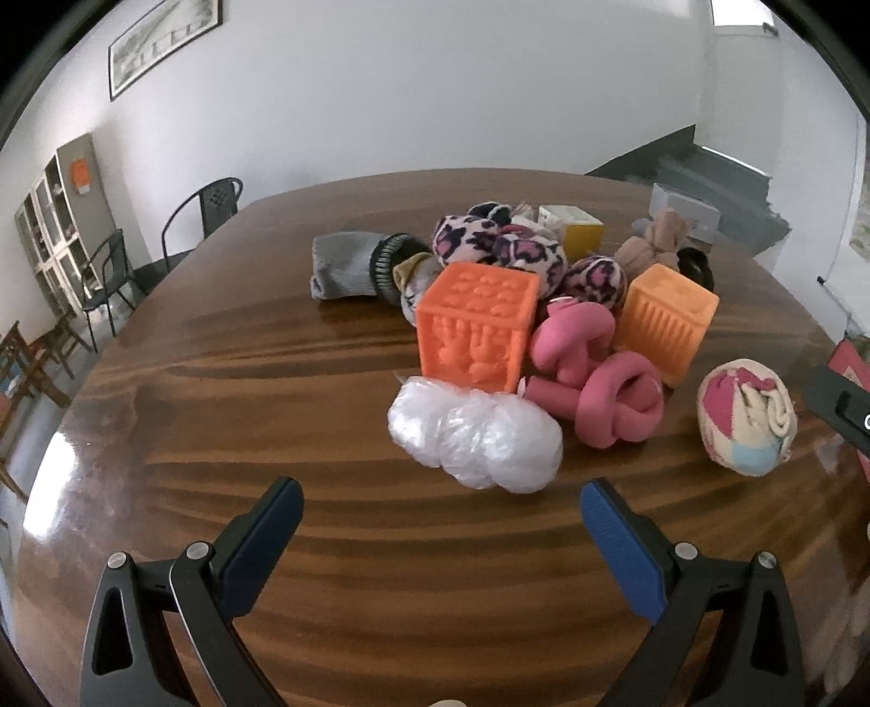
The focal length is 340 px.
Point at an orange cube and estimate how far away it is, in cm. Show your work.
Position in the image: (476, 315)
Edge pixels: (416, 313), (528, 336)
Apparent size = √((528 - 416)² + (336 - 313)²) = 114 px
Real size ≈ 5.3 cm
Distance = focal length × real size / apparent size = 340 × 5.3 / 114 = 15.8 cm
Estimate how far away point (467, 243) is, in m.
0.187
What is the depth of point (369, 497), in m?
0.145
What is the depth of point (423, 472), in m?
0.153
